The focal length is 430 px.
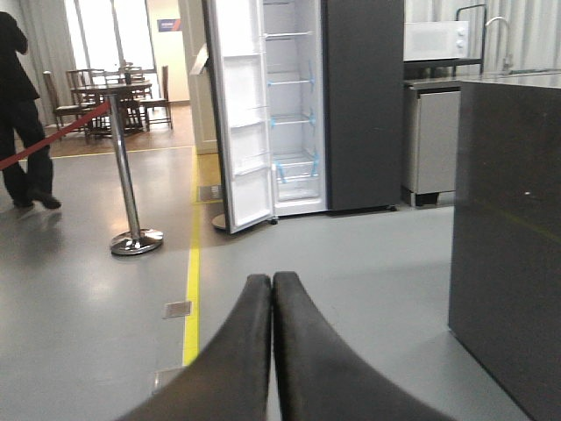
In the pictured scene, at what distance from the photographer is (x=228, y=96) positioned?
2260mm

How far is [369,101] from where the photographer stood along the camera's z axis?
256.8 centimetres

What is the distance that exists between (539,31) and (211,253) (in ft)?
10.07

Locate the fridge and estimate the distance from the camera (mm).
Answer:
(294, 104), 3015 mm

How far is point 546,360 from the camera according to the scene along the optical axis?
1103 millimetres

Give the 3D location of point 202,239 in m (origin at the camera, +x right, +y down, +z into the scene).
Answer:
(-0.403, 0.283, 2.544)

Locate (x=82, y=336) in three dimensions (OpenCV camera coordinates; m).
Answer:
(-0.724, 0.561, 1.684)

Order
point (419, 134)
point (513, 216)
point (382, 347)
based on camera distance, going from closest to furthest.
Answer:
1. point (513, 216)
2. point (382, 347)
3. point (419, 134)

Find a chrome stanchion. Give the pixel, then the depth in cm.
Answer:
(130, 189), 241.4 cm

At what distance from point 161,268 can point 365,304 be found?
1.04 m

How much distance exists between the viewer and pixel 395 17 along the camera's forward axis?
8.089 ft

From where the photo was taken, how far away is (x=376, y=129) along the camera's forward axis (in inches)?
103.32

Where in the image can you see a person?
[18, 113]

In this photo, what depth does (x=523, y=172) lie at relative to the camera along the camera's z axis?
110.3cm

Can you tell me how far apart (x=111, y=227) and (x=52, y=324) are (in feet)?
3.71

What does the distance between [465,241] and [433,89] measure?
1.53 metres

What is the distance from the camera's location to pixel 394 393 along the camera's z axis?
6.4 cm

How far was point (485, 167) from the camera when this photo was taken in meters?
1.25

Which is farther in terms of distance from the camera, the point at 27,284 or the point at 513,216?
the point at 27,284
